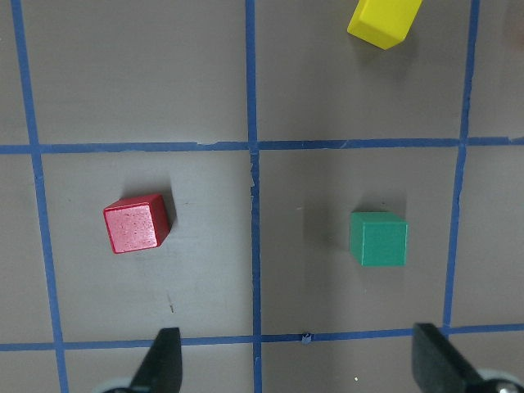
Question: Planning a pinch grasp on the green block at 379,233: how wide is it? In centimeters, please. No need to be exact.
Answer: 6 centimeters.

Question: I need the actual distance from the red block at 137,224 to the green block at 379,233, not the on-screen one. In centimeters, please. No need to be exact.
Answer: 25 centimeters.

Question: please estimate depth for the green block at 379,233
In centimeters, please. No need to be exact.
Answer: 40 centimeters.

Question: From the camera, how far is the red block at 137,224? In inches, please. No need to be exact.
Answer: 15 inches.

